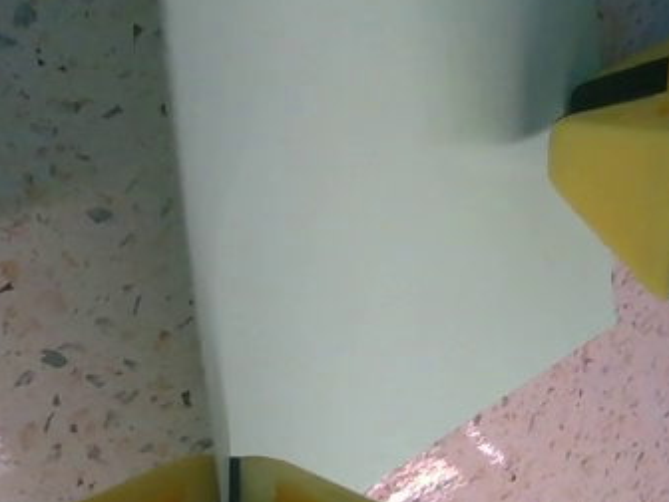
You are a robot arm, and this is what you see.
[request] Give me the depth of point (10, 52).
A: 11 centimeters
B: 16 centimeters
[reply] A
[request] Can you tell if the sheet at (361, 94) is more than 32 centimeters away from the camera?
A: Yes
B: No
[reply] B
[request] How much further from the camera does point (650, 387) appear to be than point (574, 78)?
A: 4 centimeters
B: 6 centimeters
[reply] B
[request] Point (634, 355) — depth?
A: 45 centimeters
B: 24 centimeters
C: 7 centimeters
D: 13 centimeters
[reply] B
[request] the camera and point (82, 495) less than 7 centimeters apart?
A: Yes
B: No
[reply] B
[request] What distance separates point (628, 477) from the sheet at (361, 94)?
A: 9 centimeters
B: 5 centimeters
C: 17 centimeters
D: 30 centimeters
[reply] C
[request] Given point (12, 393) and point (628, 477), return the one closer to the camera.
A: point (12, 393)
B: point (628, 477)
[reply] A
